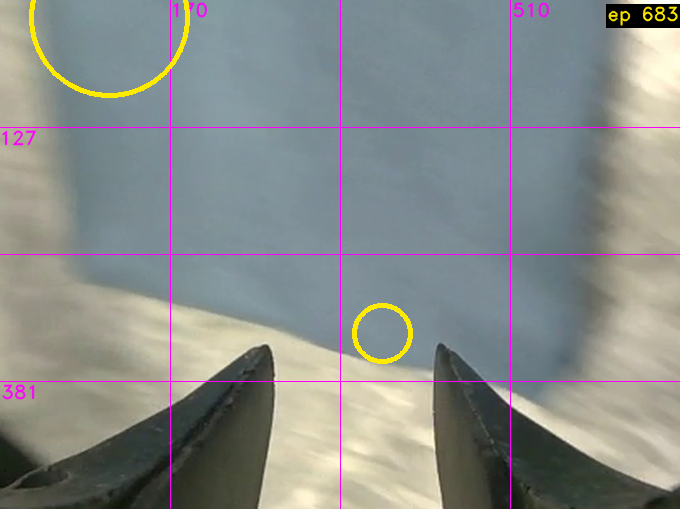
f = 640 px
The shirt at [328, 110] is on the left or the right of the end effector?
Left
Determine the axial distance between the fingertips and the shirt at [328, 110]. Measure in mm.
Around 113 mm
